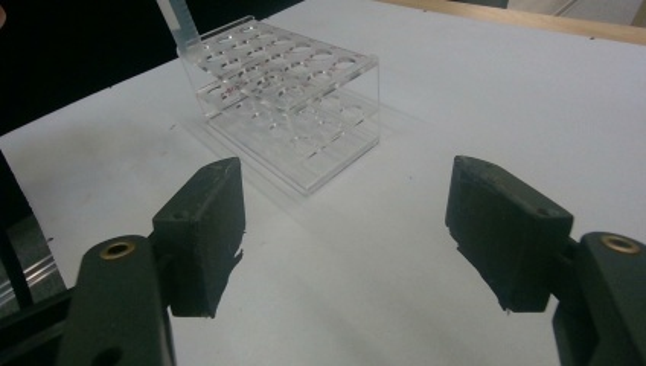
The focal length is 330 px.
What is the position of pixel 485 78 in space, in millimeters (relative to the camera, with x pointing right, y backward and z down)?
(157, -319, -101)

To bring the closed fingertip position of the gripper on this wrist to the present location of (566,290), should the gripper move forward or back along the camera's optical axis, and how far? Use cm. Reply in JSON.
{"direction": "back", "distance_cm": 4.6}

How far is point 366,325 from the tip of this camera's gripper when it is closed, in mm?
89

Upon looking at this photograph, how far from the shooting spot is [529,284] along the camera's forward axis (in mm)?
73

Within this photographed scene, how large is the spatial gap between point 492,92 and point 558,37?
0.137m

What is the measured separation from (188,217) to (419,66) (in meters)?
0.335

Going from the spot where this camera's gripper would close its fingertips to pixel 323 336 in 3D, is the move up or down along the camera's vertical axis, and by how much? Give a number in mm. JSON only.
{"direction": "down", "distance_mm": 72}

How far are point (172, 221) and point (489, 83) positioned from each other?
32.5 cm

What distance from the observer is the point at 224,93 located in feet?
0.920

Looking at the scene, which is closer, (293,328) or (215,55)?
(293,328)

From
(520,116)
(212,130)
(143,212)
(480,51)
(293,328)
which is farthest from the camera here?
(480,51)

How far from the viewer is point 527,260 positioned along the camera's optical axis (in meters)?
0.071

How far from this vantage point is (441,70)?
0.338 meters

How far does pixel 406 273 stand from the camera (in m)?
0.187

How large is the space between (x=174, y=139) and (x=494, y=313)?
0.947ft

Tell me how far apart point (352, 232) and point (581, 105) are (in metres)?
0.225

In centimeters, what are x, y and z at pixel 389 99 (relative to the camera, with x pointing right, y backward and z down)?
(6.3, -31.3, -7.8)

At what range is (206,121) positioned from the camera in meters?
0.325

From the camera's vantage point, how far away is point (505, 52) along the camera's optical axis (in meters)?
0.349

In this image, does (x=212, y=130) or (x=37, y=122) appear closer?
(x=212, y=130)

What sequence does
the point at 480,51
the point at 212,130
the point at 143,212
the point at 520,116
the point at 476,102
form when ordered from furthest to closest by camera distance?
the point at 480,51
the point at 212,130
the point at 476,102
the point at 520,116
the point at 143,212

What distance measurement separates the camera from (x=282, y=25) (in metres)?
0.483

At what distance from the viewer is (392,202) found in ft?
0.739

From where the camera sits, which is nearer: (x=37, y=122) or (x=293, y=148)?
(x=293, y=148)

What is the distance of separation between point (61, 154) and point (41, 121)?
9.3 centimetres

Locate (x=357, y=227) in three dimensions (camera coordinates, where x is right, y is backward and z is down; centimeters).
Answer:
(2.2, -21.4, 2.9)

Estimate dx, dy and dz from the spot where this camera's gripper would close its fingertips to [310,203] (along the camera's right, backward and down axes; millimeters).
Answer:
(-18, -121, 8)
